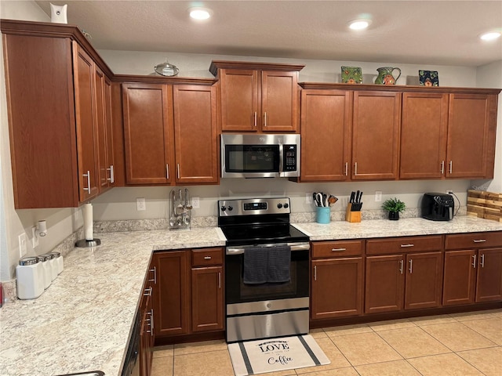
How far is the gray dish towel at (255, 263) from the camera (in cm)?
285.4
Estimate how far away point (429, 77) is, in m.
3.533
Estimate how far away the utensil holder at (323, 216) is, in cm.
349.6
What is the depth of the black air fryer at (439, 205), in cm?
362.9
